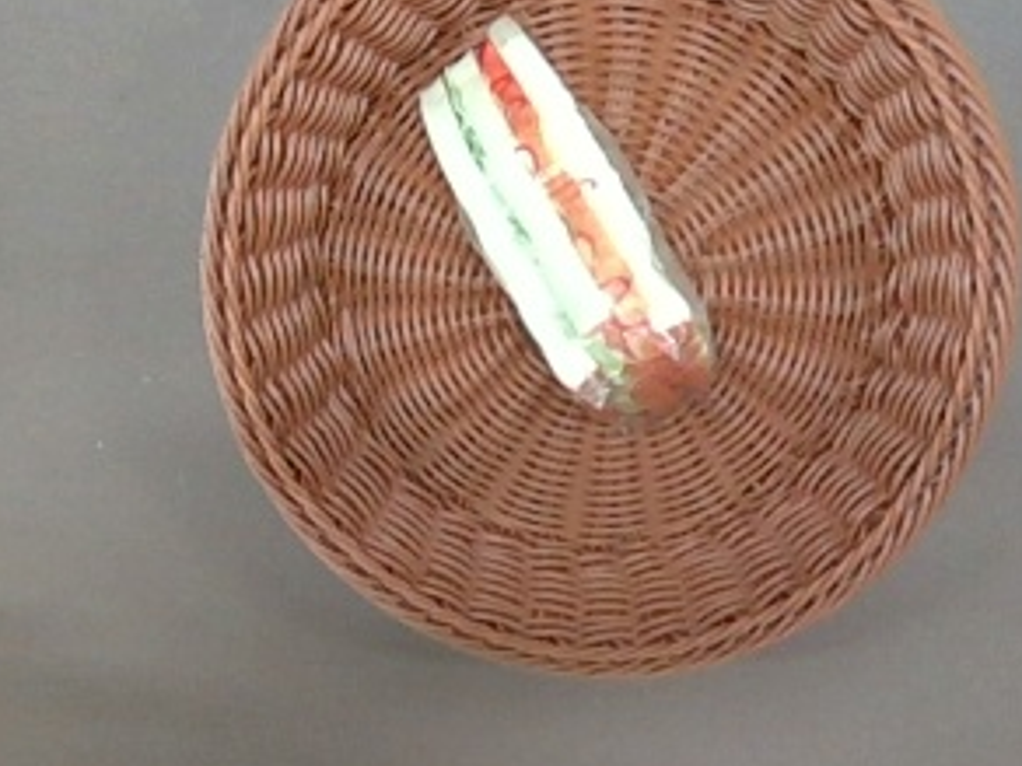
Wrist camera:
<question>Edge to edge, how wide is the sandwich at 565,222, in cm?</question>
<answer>about 5.2 cm</answer>
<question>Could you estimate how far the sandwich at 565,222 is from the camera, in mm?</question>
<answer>about 436 mm</answer>
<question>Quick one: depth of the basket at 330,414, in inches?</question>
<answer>about 21.2 in</answer>
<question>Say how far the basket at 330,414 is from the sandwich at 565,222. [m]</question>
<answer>about 0.146 m</answer>
